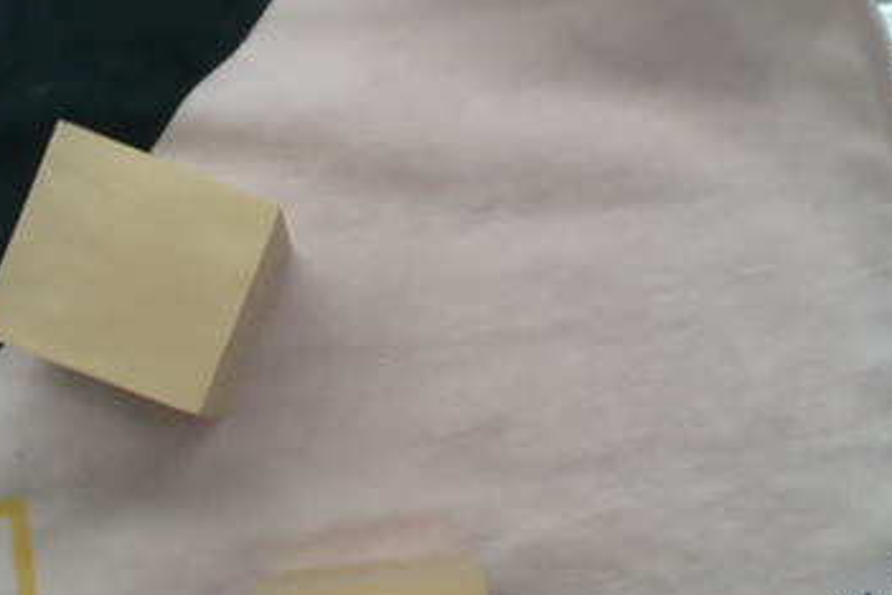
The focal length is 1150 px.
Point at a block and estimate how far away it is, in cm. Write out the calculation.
Pixel: (143, 260)
Opposite edges: (97, 378), (181, 168)
Size in the image = sqrt((181 - 97)^2 + (378 - 168)^2) = 226 px
Physical size: about 5.8 cm
Depth = focal length * physical size / size in the image = 1150 * 5.8 / 226 = 29.5 cm
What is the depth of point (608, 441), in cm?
35.1
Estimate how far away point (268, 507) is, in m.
0.35
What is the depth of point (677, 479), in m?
0.35
